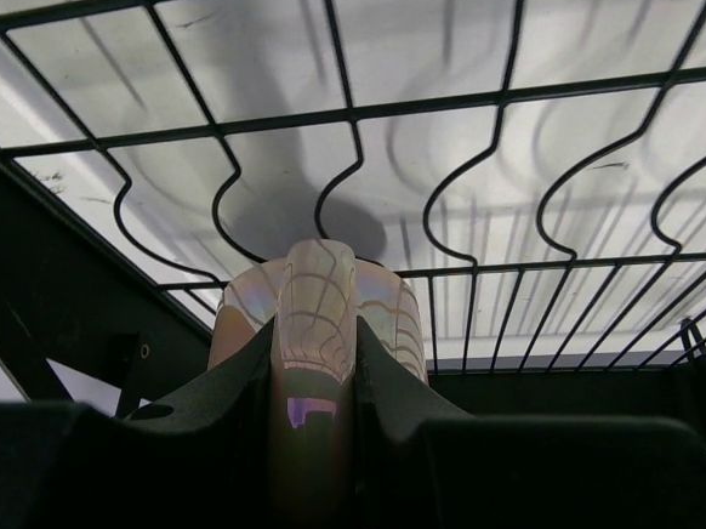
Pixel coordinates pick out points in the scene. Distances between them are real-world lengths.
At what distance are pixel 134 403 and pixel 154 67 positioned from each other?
0.127 metres

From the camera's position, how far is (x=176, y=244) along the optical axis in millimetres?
222

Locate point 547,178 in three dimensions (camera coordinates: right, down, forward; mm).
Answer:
(72, -32, 178)

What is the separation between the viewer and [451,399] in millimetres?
308

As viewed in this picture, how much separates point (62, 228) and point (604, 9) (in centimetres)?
17.3

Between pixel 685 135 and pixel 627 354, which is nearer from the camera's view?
pixel 685 135

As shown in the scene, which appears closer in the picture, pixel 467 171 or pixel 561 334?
pixel 467 171

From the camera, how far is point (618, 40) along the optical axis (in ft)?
0.416

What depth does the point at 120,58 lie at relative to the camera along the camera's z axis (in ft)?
0.434

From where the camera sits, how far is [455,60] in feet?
0.435

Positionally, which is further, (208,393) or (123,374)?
(123,374)

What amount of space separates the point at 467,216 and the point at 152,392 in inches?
6.01

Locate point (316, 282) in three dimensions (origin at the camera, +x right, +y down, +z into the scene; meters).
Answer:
(-0.009, 0.004, 0.110)

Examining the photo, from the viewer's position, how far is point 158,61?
13.3 centimetres

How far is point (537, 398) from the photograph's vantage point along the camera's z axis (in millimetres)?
300

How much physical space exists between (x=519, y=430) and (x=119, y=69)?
0.147 meters

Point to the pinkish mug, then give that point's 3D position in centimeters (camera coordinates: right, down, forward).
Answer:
(317,294), at (-0.8, 0.7, 10.8)

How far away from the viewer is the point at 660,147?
16.3cm
